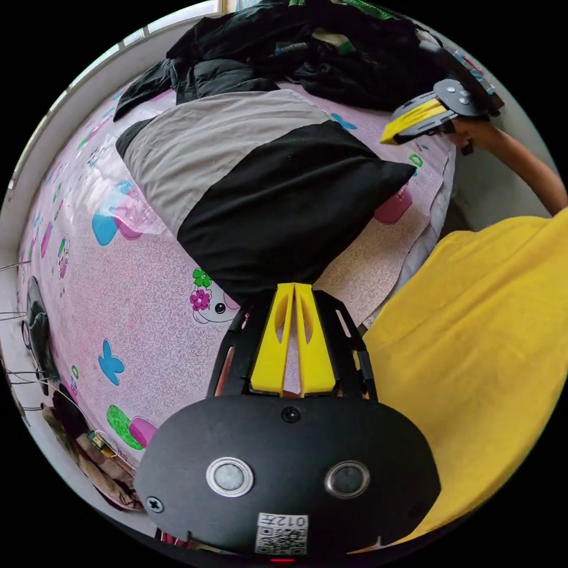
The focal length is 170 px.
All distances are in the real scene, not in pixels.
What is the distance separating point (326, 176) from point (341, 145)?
0.057m

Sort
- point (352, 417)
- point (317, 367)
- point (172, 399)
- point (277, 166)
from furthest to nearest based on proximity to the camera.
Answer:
1. point (172, 399)
2. point (277, 166)
3. point (317, 367)
4. point (352, 417)

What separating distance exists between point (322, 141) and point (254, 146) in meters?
0.086

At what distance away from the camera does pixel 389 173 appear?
0.563ft

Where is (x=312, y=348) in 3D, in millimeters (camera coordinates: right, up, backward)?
(12, -29, -76)

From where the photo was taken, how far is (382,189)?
177mm

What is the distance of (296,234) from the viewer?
0.185 metres

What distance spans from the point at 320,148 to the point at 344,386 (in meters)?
0.241

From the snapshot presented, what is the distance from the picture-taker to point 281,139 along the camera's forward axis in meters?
0.161

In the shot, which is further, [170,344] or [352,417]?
[170,344]

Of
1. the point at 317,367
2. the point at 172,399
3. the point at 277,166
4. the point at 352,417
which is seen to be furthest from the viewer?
the point at 172,399

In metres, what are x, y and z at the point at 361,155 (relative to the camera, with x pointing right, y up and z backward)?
(0.106, 0.188, -0.176)

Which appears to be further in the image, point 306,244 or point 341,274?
point 341,274

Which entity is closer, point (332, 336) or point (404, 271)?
point (332, 336)

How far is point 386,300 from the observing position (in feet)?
0.810

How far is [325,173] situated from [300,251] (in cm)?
10.4

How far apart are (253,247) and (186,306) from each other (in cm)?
14.5

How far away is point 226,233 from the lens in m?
0.182

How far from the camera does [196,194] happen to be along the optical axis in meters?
0.169

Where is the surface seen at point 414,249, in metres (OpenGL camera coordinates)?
(0.249, 0.076, -0.262)

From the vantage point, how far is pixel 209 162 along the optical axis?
0.163 meters

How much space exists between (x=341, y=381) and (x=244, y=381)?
0.135 feet

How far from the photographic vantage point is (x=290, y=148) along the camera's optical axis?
0.160 meters
